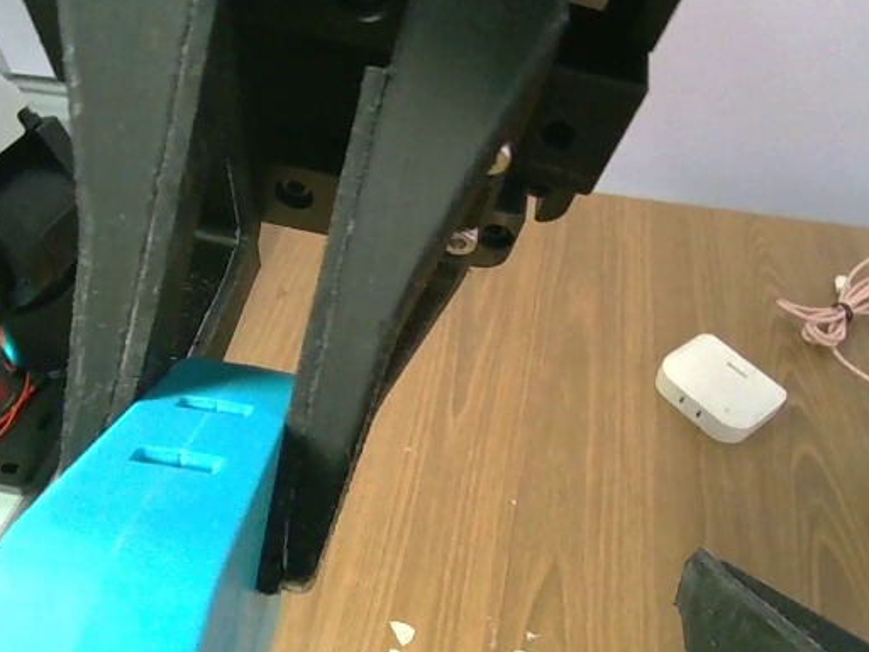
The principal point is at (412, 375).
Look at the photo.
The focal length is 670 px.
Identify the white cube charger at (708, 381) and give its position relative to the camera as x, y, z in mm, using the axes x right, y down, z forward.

(179, 4, 398)

